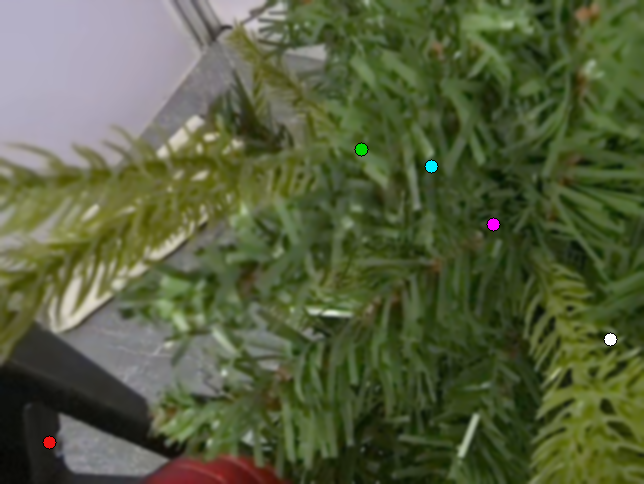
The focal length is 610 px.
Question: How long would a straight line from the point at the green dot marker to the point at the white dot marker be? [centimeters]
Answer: Around 7.2 centimetres.

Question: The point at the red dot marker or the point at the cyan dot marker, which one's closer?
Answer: The point at the cyan dot marker.

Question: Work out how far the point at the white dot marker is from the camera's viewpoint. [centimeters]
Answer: Around 13.2 centimetres.

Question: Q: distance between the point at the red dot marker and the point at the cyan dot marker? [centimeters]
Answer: Around 13.9 centimetres.

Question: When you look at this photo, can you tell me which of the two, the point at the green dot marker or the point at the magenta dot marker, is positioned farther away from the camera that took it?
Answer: The point at the magenta dot marker.

